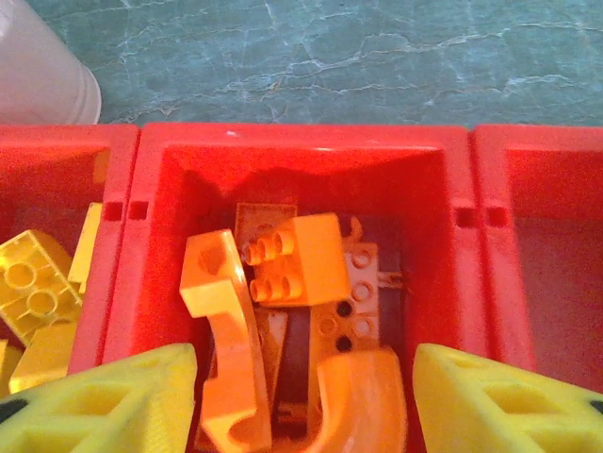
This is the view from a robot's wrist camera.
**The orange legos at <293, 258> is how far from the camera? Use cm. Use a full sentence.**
From the lens, the orange legos at <293, 258> is about 16 cm away.

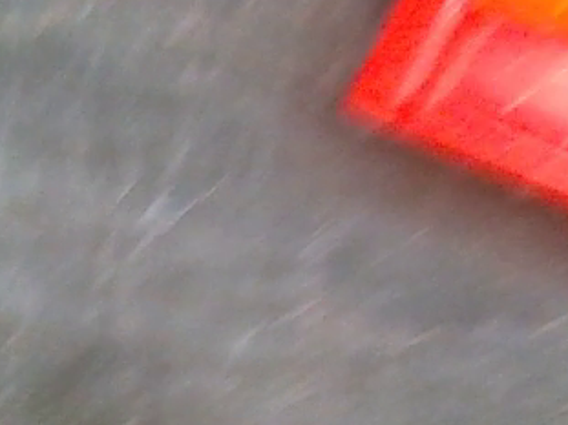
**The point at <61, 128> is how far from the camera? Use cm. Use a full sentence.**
From the lens, the point at <61, 128> is about 15 cm away.

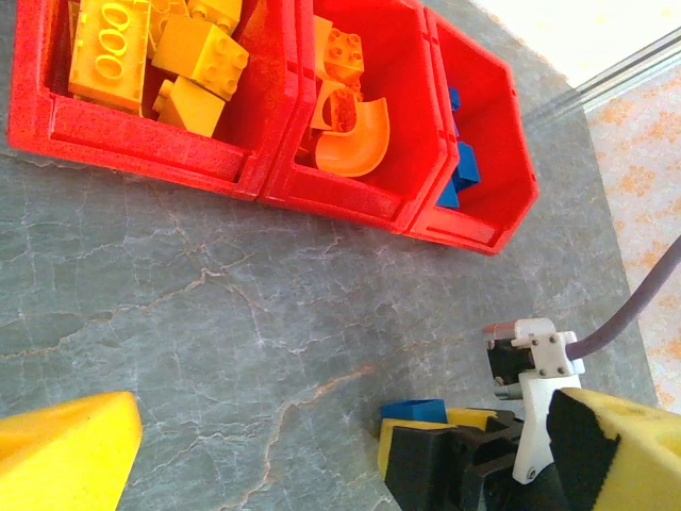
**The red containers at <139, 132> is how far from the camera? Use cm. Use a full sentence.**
From the lens, the red containers at <139, 132> is about 20 cm away.

